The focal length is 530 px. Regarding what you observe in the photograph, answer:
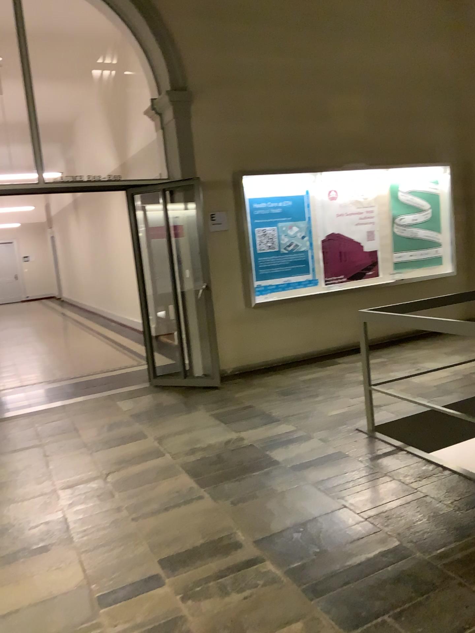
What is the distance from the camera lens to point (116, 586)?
2330 mm

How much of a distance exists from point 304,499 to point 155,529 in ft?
2.70

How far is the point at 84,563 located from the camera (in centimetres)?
252

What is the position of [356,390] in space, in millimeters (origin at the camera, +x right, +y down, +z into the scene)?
(1102, 746, 4840)

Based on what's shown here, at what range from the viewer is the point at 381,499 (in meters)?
2.85

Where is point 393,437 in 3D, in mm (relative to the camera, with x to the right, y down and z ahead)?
(1098, 896, 3682)

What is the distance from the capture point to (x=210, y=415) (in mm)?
4500

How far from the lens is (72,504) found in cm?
311

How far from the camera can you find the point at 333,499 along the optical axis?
9.51ft

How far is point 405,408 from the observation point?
170 inches

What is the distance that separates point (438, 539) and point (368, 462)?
883mm

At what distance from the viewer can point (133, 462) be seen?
3.65 meters

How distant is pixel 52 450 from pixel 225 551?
2.01 metres

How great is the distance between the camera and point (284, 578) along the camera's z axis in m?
2.27

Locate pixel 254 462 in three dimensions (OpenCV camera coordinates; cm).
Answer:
(12, 101, 349)

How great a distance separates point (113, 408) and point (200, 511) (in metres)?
2.18

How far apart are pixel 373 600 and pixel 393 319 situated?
1.97 metres
